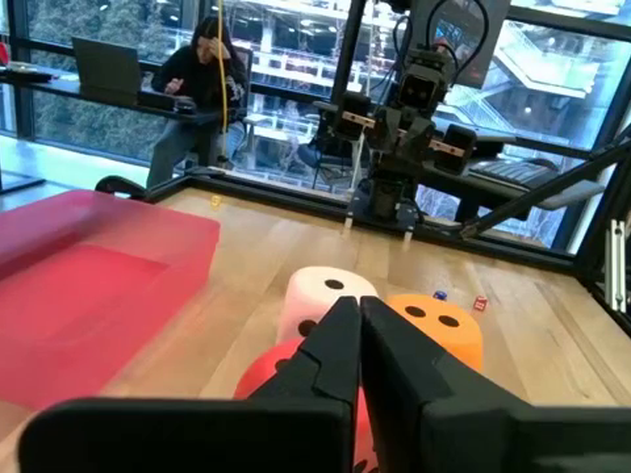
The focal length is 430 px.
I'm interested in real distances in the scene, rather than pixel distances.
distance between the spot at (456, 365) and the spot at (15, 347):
29.5 centimetres.
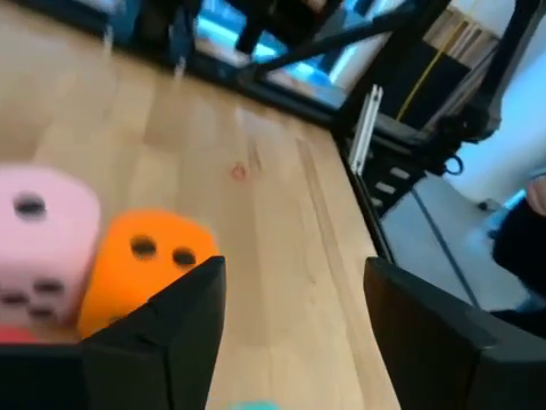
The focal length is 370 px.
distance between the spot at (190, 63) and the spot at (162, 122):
13.9 centimetres.
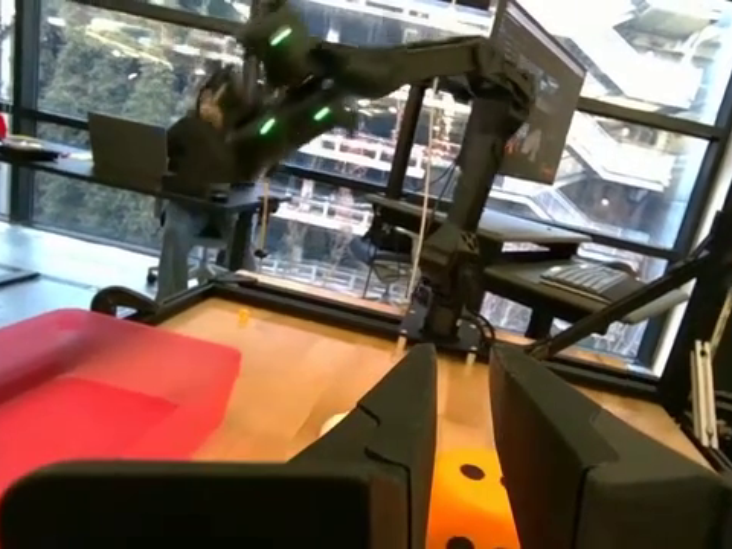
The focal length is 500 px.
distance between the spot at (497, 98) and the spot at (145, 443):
58.5 centimetres.
